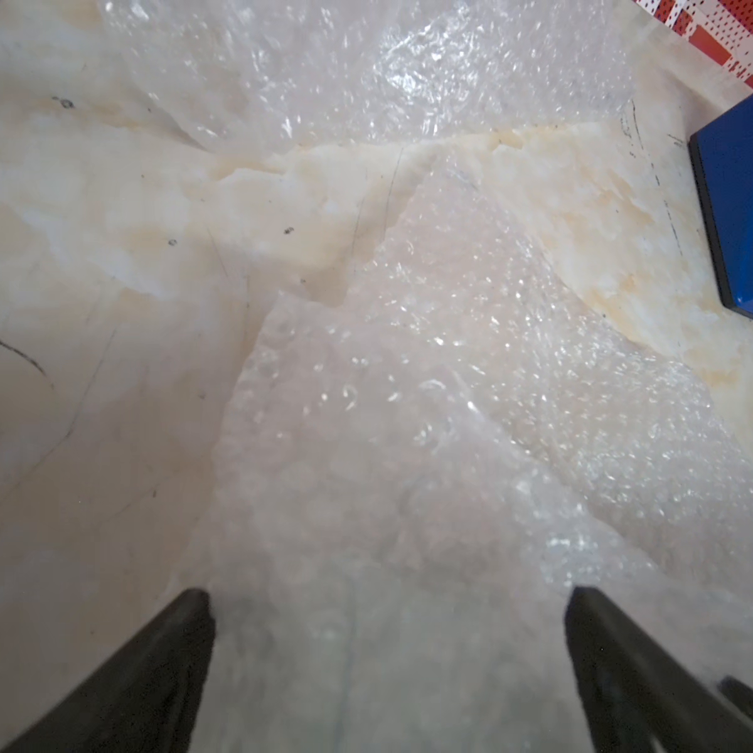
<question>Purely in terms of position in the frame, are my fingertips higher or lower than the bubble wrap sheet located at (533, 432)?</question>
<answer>lower</answer>
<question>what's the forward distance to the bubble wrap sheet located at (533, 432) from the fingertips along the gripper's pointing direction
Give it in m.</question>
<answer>0.095</answer>
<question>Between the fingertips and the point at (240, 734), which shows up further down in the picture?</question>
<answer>the point at (240, 734)</answer>
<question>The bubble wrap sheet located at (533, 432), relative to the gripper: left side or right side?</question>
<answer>right</answer>
